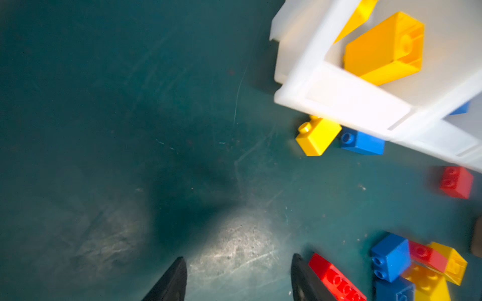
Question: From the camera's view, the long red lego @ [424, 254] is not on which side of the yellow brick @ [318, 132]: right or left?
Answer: Left.

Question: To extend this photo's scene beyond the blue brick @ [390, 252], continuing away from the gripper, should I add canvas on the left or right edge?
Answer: Right.

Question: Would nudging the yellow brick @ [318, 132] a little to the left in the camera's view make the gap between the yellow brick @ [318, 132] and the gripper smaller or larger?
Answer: Smaller.

